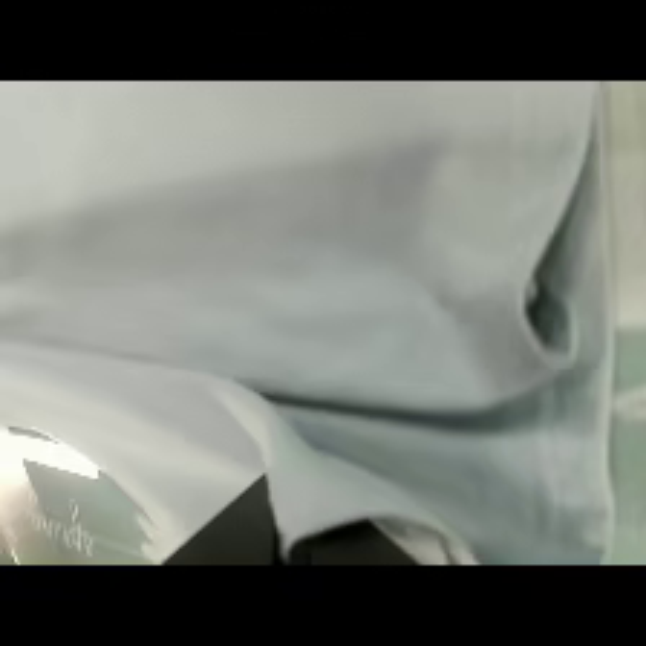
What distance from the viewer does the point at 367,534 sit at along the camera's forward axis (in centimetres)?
14.4

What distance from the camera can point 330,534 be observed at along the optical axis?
0.145 meters
